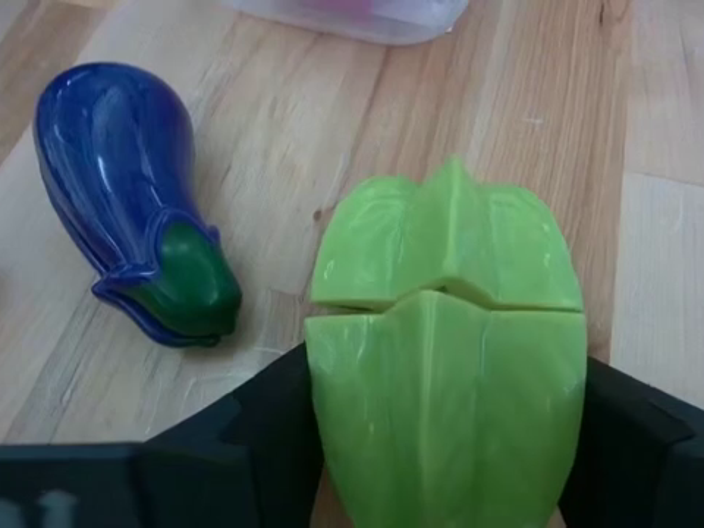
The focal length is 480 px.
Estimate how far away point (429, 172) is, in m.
0.14
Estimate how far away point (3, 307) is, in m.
0.12
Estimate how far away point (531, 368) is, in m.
0.07
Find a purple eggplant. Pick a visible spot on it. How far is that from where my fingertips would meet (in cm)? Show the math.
Where the fingertips would meet: at (422, 352), depth ≈ 11.0 cm
Purple eggplant: at (132, 198), depth ≈ 10.2 cm
Forward = object depth - fingertip depth = 10.2 - 11.0 = -0.8 cm
Right of the fingertips ≈ -6.3 cm
Down from the fingertips ≈ -3.4 cm
Distance = √(forward² + right² + down²) = √((-0.8)² + (-6.3)² + (-3.4)²) = 7.2 cm
